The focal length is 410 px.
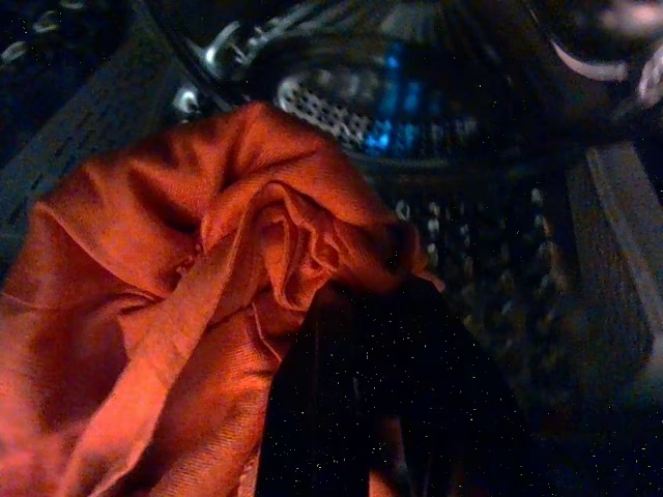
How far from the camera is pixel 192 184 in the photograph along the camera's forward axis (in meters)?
0.108

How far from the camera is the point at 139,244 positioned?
4.35 inches

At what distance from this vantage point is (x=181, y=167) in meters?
0.108

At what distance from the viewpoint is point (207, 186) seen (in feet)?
0.356

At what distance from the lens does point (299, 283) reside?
0.328 ft

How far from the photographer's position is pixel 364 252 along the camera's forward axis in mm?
91

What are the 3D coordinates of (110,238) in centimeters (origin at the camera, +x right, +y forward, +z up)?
(-6.0, 11.0, 0.2)

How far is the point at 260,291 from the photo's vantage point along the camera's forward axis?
10.8 centimetres

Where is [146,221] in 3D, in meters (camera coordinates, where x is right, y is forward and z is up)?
(-0.050, 0.110, 0.007)

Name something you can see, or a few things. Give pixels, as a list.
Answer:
- orange-red garment [166,310]

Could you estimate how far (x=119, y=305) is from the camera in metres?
0.120

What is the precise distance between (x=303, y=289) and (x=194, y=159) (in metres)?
0.046
